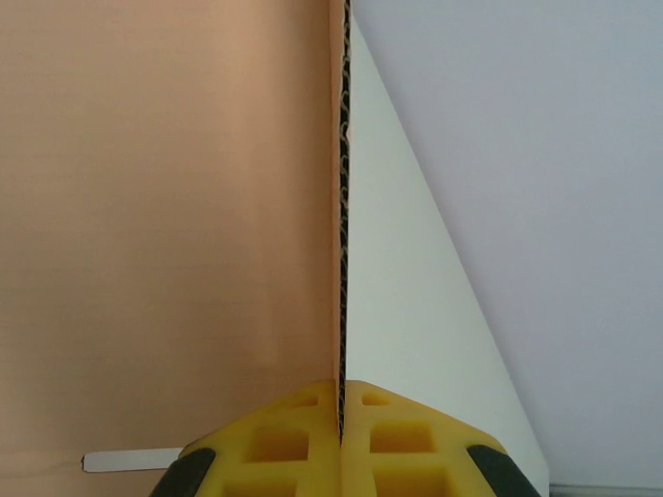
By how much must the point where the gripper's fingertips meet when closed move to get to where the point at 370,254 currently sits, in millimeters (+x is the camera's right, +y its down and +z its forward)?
(29, -31, 236)

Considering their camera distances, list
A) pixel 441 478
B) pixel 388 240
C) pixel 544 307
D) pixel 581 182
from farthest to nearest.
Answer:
pixel 544 307
pixel 581 182
pixel 388 240
pixel 441 478

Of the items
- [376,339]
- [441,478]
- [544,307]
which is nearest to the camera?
[441,478]

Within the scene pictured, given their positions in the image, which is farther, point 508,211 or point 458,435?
point 508,211

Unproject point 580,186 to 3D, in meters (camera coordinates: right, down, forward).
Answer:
(0.259, -0.064, 0.422)

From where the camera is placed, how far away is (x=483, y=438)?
6.6cm

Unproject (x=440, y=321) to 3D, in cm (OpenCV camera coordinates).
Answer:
(10.8, 7.4, 40.7)

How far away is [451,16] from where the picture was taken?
16.48 inches

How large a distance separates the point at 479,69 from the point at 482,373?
335mm

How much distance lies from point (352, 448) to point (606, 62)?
0.449 metres

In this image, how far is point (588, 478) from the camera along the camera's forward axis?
55.0 centimetres

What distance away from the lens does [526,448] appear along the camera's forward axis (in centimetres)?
51.9

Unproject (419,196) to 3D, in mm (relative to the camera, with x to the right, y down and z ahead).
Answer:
(97, -59, 461)

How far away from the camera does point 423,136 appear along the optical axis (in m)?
0.479

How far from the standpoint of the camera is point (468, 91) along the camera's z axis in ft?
1.437

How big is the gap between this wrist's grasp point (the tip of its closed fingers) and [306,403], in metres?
0.016

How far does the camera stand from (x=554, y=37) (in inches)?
15.17

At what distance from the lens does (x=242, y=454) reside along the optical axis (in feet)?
0.207

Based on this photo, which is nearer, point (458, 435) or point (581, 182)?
point (458, 435)

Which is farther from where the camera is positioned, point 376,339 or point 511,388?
point 511,388

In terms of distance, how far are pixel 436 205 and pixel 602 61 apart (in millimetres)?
216

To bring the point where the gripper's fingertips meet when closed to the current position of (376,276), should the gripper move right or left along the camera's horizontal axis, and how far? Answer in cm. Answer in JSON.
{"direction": "right", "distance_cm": 3.3}

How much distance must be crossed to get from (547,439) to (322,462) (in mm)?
626

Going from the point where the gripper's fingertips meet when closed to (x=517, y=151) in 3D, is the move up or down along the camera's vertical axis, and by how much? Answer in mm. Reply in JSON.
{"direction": "up", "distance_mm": 140}

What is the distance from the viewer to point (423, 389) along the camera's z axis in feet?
1.104

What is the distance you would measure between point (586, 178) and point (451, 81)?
6.92 inches

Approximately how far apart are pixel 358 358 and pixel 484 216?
0.286 m
